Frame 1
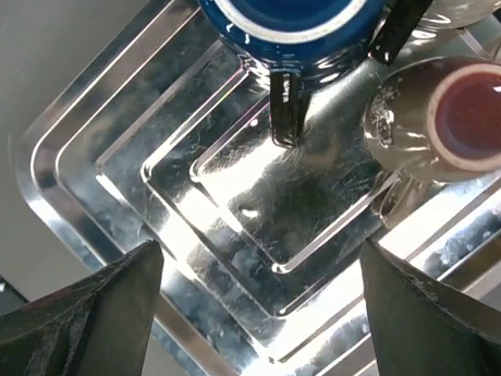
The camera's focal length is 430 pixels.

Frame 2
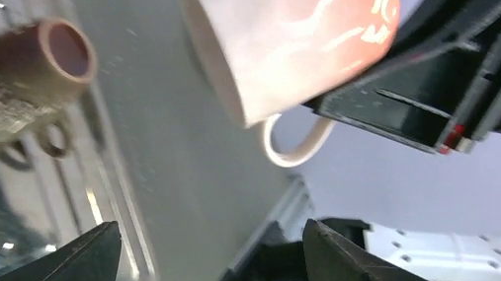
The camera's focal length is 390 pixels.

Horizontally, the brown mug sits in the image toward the left.
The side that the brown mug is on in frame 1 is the right.
